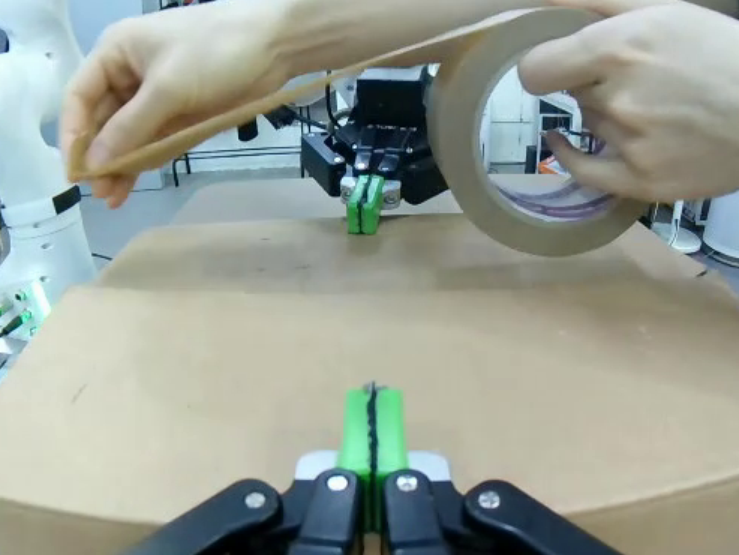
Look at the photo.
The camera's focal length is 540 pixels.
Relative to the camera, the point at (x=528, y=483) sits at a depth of 15 cm.
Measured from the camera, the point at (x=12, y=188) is 56 cm away.
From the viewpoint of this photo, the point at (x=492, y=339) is 22 cm away.
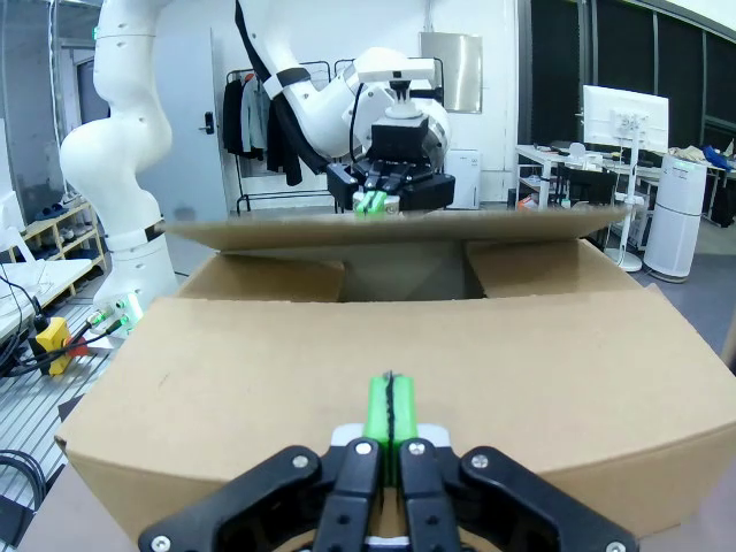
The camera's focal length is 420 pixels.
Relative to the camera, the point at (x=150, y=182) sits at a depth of 360 cm.
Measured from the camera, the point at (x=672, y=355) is 18 cm away.
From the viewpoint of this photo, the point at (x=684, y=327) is 20 cm away.
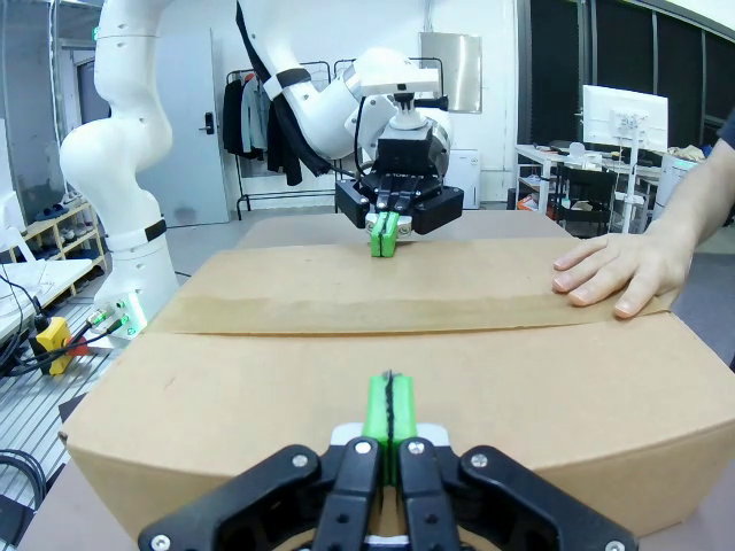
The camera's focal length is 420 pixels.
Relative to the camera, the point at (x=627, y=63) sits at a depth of 350 cm.
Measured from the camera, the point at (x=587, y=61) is 354 cm away.
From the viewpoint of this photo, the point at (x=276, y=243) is 67 cm away.
